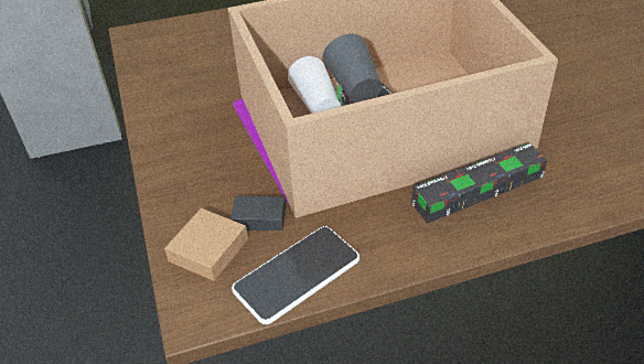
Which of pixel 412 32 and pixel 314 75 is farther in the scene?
pixel 412 32

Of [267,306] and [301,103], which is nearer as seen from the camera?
[267,306]

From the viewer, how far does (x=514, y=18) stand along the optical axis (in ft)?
3.455

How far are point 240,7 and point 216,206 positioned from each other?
0.311 meters

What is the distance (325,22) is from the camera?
1.156 m

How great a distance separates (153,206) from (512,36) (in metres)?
0.588

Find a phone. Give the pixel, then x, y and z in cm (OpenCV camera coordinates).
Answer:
(294, 275), at (-3.5, 12.2, 93.1)

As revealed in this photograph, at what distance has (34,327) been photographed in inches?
78.47

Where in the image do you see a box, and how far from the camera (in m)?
(478, 182), 0.997 m

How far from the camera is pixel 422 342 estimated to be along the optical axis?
1.893m

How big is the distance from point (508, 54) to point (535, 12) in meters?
0.351

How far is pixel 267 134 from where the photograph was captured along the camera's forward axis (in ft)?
3.460

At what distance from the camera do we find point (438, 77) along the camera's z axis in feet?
4.032

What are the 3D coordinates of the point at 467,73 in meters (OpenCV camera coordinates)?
(0.256, -0.192, 1.235)

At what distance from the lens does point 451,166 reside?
1053 millimetres

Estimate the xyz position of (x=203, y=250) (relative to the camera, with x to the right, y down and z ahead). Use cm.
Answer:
(-15.4, 9.0, 94.1)

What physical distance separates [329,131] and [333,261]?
17.3 centimetres

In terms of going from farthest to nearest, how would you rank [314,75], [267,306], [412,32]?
[412,32] > [314,75] > [267,306]

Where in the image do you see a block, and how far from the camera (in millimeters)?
[259, 212], 991 millimeters

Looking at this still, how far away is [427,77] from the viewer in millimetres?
1230
